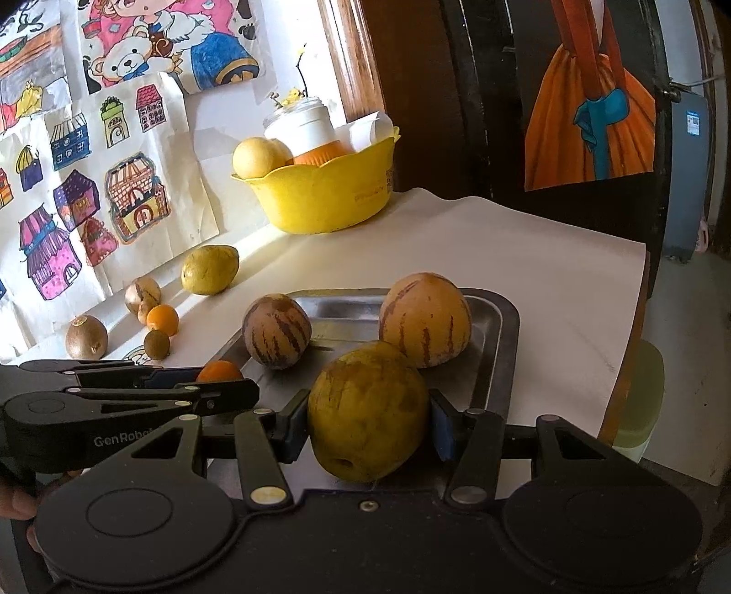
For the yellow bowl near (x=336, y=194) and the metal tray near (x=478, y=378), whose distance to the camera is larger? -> yellow bowl
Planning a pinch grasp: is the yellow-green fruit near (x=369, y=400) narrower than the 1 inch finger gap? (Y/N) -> N
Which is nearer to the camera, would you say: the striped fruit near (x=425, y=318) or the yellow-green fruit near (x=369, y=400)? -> yellow-green fruit
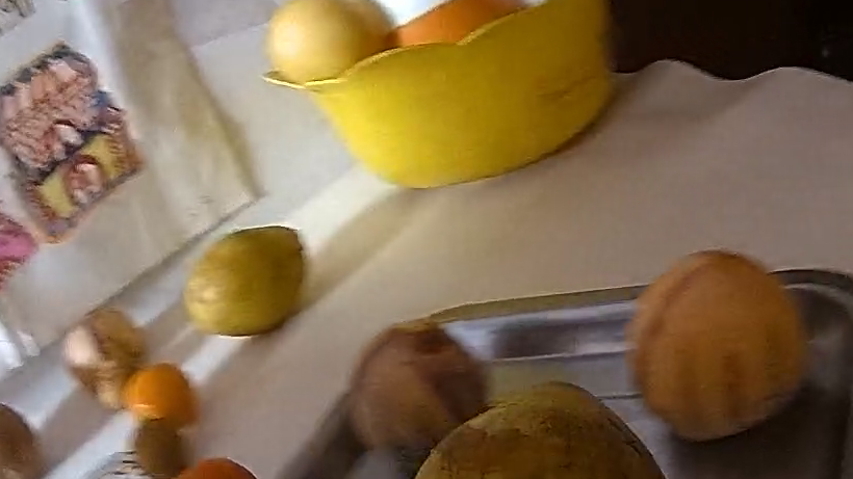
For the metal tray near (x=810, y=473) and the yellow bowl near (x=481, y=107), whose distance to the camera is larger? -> yellow bowl
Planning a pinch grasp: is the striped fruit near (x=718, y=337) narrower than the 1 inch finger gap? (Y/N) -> N
